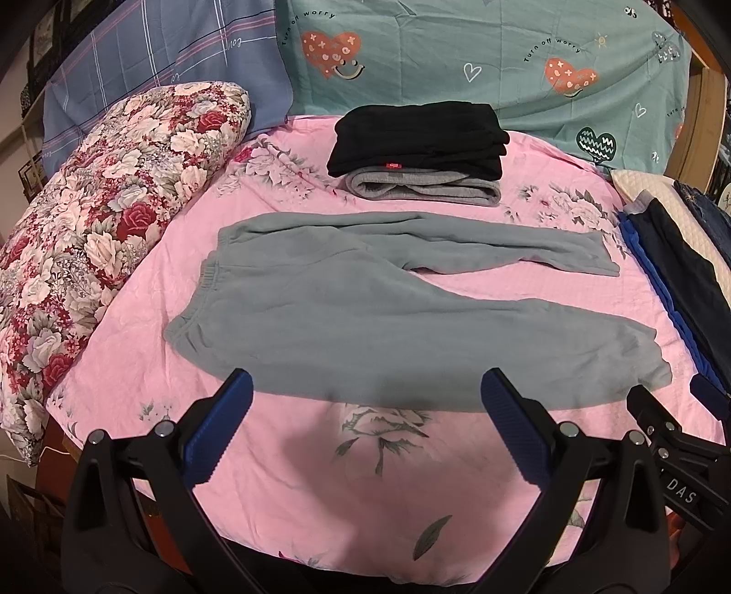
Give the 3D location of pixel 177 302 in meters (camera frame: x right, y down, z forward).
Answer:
(-0.240, 0.015, 0.300)

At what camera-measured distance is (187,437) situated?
0.200ft

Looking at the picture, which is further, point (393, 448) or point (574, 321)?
point (574, 321)

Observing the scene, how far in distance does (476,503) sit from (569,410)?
0.420ft

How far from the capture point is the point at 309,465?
0.176 metres

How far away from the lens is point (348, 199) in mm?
417

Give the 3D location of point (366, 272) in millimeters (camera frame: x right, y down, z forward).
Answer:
(1, -19, 288)

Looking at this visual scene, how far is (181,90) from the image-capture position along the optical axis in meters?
0.422

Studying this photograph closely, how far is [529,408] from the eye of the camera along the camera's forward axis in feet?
0.246

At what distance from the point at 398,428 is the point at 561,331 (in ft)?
0.709

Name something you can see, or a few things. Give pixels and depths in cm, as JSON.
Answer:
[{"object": "pink bedsheet", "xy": [343, 480], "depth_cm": 16.8}, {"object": "grey fleece pants", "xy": [389, 329], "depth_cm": 26.4}]

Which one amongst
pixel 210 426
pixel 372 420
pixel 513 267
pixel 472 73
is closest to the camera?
pixel 210 426

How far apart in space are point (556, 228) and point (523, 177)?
0.148 meters

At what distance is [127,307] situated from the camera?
287mm

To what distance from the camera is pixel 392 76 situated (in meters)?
0.522

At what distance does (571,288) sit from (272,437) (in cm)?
39.0

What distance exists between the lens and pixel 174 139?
15.41 inches

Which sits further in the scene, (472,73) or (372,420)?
(472,73)
